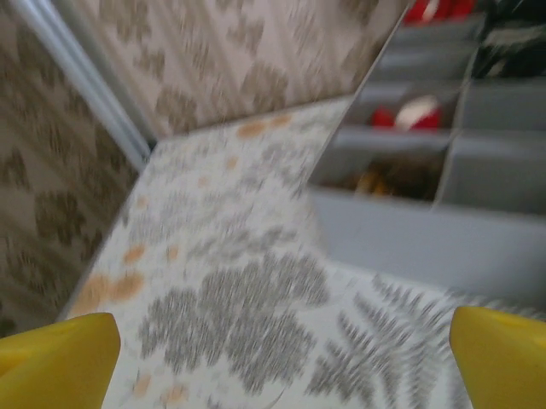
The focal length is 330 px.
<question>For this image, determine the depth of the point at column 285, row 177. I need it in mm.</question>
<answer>~346 millimetres.</answer>
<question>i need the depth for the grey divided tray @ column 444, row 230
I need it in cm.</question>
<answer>~17.7 centimetres.</answer>
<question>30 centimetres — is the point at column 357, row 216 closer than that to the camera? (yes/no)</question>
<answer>Yes.</answer>
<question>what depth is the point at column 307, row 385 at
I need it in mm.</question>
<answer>~202 millimetres.</answer>
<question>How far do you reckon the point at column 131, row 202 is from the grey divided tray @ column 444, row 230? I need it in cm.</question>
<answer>~34.4 centimetres.</answer>
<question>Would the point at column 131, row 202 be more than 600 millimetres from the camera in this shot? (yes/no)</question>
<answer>No.</answer>
